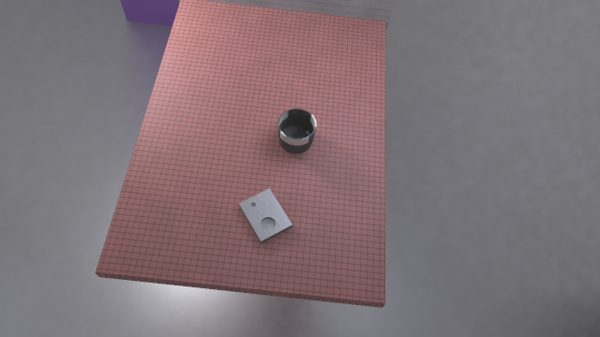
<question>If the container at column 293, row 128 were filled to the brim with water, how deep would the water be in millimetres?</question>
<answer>Approximately 60 mm</answer>
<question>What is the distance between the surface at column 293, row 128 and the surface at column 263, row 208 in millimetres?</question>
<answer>Approximately 223 mm</answer>
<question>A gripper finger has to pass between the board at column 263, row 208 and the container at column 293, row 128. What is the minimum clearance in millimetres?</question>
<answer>Approximately 108 mm</answer>
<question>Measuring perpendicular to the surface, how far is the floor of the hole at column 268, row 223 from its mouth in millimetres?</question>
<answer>Approximately 8 mm</answer>
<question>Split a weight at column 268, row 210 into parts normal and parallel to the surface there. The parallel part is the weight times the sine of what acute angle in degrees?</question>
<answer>Approximately 0°</answer>
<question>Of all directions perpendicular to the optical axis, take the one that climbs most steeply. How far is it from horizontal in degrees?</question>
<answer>Approximately 30°</answer>
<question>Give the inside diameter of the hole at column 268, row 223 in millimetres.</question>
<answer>Approximately 31 mm</answer>
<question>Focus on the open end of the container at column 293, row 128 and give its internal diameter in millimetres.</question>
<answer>Approximately 80 mm</answer>
